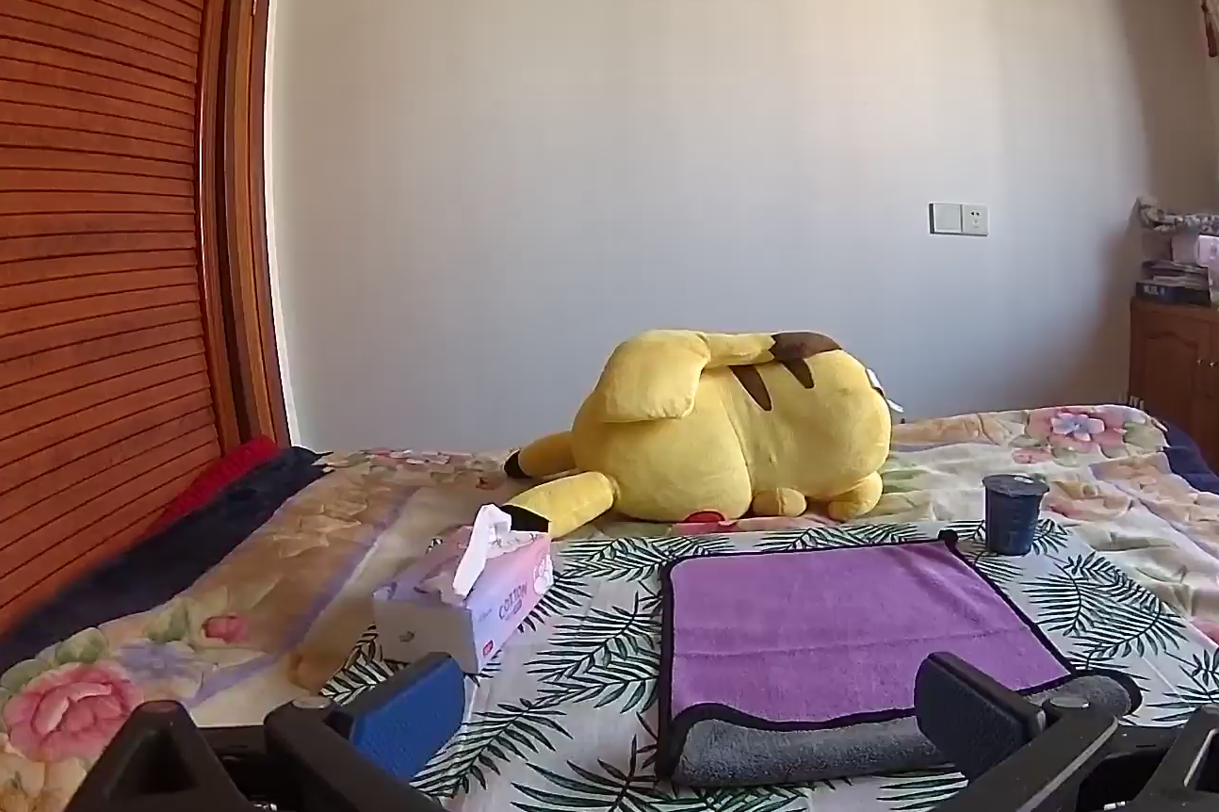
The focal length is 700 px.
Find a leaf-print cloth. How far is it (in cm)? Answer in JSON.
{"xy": [584, 635], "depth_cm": 51.7}
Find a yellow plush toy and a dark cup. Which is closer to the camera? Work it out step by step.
Yellow plush toy: pixel (736, 436), depth ≈ 78.9 cm
Dark cup: pixel (1014, 512), depth ≈ 60.9 cm
Comparison: 60.9 < 78.9
Closer to the camera: dark cup
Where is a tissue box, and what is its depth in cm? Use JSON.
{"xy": [470, 608], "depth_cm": 44.7}
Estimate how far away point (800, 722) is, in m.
0.389
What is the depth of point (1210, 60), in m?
1.402
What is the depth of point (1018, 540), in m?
0.617
